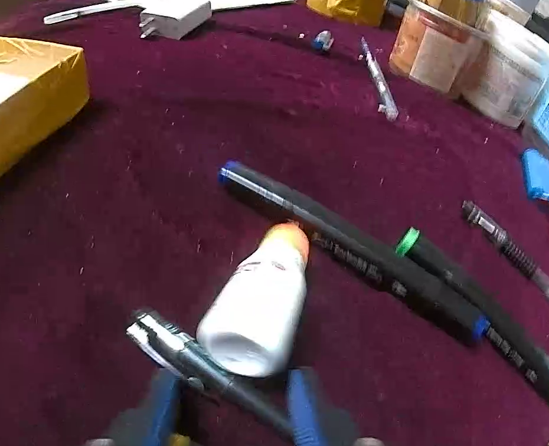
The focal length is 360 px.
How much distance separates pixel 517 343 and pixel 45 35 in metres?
0.475

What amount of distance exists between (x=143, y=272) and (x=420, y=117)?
0.247 metres

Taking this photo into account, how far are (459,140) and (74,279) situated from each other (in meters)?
0.289

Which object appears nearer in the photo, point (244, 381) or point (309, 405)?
point (309, 405)

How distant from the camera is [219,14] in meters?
0.361

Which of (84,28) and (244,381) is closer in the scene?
(244,381)

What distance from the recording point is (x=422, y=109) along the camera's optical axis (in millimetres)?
288

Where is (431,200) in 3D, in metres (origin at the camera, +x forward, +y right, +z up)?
(0.210, 0.097, 0.017)

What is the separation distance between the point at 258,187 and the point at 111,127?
105 mm

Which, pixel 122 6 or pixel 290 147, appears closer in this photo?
pixel 290 147

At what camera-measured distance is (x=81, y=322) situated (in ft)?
0.407

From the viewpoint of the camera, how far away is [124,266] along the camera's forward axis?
14.4cm

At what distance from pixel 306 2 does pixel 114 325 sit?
0.492 meters

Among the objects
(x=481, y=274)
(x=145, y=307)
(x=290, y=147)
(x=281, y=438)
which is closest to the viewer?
(x=281, y=438)

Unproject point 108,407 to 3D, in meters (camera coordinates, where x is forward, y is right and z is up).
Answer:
(0.106, -0.058, -0.064)

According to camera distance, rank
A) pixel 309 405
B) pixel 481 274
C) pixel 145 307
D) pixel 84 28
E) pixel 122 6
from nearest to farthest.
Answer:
pixel 309 405 → pixel 145 307 → pixel 481 274 → pixel 84 28 → pixel 122 6

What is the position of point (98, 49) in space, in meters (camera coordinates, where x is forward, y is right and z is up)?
(0.276, -0.150, 0.166)

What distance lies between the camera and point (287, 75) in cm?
27.6

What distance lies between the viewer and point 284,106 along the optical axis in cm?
24.3

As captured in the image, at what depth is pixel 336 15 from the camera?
1.371ft

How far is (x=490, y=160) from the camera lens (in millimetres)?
264

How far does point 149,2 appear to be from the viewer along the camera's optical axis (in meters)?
0.362

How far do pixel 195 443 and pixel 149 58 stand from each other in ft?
0.918
